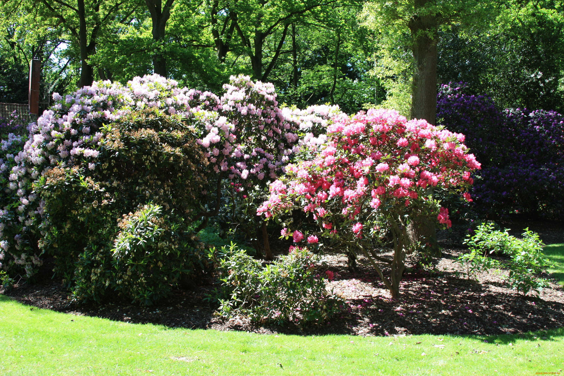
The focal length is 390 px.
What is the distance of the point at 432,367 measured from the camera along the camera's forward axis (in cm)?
344

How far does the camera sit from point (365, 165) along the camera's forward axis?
4.35m

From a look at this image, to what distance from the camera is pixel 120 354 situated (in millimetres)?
3508

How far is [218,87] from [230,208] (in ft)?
28.4

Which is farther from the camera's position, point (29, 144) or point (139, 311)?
point (29, 144)

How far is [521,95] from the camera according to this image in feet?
44.0

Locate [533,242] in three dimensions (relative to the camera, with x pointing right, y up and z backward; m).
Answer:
(3.46, -0.74, -5.39)

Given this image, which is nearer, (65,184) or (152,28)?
(65,184)

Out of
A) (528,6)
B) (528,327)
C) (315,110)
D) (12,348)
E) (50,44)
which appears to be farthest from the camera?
(50,44)

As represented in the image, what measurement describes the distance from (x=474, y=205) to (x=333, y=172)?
7302 millimetres

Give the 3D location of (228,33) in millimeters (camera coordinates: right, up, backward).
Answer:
(-2489, 7114, -18062)

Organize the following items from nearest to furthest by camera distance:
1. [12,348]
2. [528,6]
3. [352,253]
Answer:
[12,348] → [352,253] → [528,6]

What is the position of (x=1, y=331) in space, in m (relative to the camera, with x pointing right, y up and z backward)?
(-2.86, -1.46, -4.00)

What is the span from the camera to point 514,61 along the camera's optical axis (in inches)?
518

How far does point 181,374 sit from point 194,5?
16681 mm

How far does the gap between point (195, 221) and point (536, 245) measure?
530cm

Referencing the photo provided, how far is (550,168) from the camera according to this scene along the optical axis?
35.0 ft

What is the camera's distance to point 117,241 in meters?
4.76

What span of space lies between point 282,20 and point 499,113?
31.9 feet

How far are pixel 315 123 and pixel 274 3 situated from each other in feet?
38.1

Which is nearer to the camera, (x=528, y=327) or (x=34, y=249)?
(x=528, y=327)

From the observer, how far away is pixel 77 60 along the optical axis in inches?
836

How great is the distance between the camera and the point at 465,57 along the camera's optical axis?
42.9 feet
